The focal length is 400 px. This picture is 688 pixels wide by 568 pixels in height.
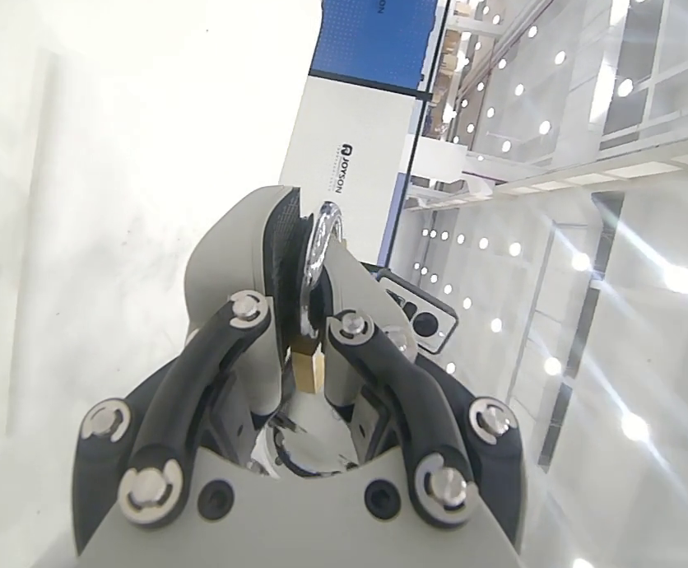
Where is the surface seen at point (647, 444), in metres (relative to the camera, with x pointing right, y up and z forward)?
(3.045, -1.606, 4.267)

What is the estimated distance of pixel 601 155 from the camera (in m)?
4.823

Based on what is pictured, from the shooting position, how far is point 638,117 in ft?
14.201

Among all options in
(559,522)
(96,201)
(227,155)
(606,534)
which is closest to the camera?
(96,201)

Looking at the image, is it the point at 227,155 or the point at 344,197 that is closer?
the point at 227,155

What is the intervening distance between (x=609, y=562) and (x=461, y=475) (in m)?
5.818

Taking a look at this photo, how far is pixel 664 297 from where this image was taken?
14.155ft

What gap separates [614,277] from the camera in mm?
4796

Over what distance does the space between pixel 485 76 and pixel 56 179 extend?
7.337 metres

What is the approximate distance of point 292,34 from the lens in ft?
1.505

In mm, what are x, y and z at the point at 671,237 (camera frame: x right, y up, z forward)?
(3481, 487, 4293)

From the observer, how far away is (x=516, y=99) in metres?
5.789

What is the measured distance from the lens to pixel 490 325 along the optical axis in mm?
6381

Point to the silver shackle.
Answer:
(321, 243)

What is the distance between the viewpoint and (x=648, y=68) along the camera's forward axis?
4.207 m

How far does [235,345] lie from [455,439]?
0.047 metres

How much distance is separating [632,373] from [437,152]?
358.9cm

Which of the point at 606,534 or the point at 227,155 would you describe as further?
the point at 606,534
